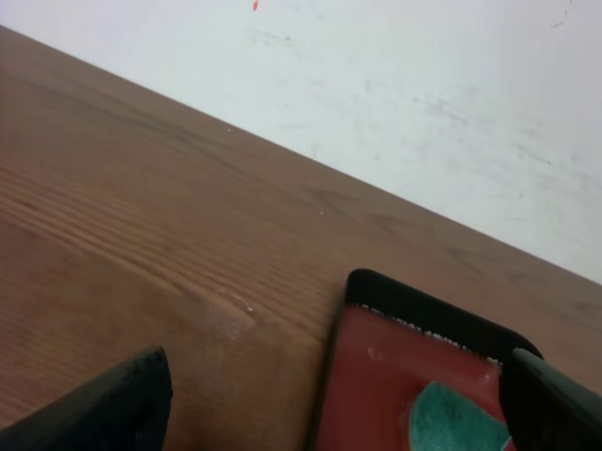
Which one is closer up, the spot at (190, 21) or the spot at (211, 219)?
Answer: The spot at (211, 219), it seems.
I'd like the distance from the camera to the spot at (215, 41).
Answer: Approximately 21.0 in.
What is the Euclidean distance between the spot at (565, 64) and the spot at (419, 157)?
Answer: Approximately 8.2 in.
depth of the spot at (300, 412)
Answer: The depth is 10.6 in.
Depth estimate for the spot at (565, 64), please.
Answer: Somewhere near 18.4 in.
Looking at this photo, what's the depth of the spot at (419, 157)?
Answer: Its depth is about 22.1 in.
